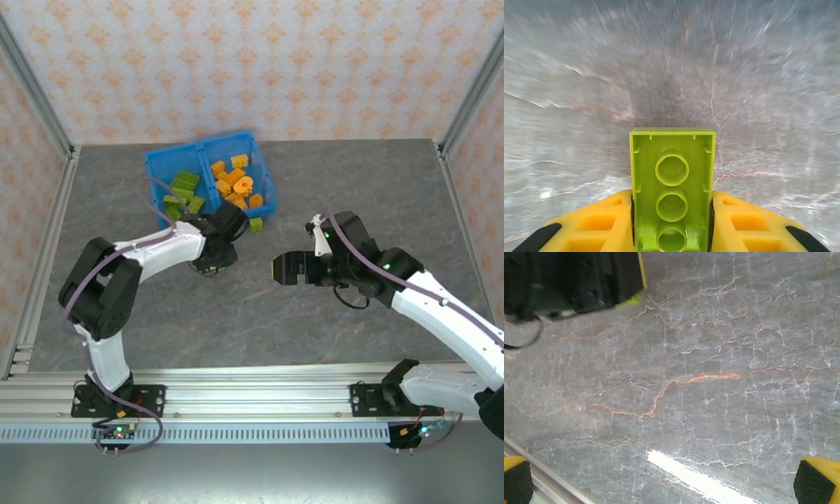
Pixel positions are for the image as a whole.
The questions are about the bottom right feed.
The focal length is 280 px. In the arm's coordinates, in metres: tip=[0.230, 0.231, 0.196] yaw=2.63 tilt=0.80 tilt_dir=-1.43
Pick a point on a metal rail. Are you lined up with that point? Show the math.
Metal rail: at (552, 502)
Going straight down, the gripper lands at: (770, 431)
Gap right in the image ≈ -0.286 m
Gap up in the image ≈ -0.108 m
Image right, in the arm's axes = (cos(yaw), sin(yaw)) = (cos(2.63), sin(2.63)) = (-0.872, 0.490)
Image up, in the arm's axes = (-sin(yaw), cos(yaw)) = (-0.490, -0.872)
Move = gap right × image right + gap up × image up = -0.286 × (-0.872, 0.490) + (-0.108) × (-0.490, -0.872) = (0.302, -0.046) m
Goal = tip + move = (0.230, 0.231) + (0.302, -0.046) = (0.532, 0.185) m
Distance to move = √(0.302² + (-0.046)²) = 0.305 m
Lined up (within 0.02 m)? 0.305 ≥ 0.02, so no
